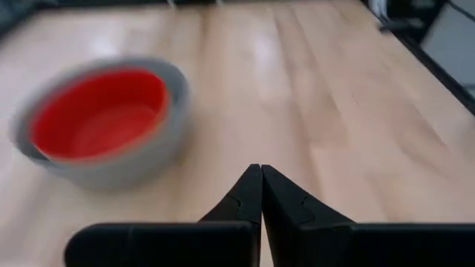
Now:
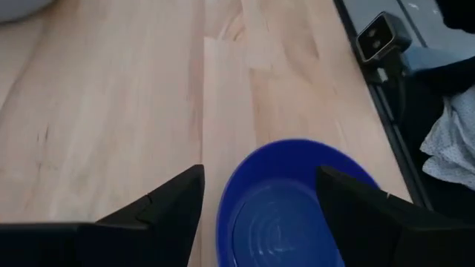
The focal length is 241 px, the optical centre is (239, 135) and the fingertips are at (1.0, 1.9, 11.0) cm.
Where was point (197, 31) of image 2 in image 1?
[300, 140]
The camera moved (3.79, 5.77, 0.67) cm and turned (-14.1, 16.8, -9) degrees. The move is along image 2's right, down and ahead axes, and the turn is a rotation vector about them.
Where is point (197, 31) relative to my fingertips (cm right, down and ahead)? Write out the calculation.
In image 1: (300, 140)
Lens distortion: small
Without the rotation = (300, 140) rotated by (14.1, -16.8, 9) degrees = (232, 84)
Disparity in y = 84 - 31 = 53 px
Pixels from centre = 84 - 135 = -51 px
Depth = (focal length * move down - pixels from centre * move ahead) / disparity = (241 * 5.77 - (-51) * 0.67) / 53 = (1390.57 - (-34.17)) / 53 = 1424.74 / 53 = 26.9 cm
Right of the camera ~ -4.8 cm
Down from the camera ~ -11.7 cm
From the fingertips = (right, down, depth) - fingertips = (-4.8, -11.7, 26.9) - (1.0, 1.9, 11.0) = (-5.8, -13.6, 15.9) cm
Between the fingers? no
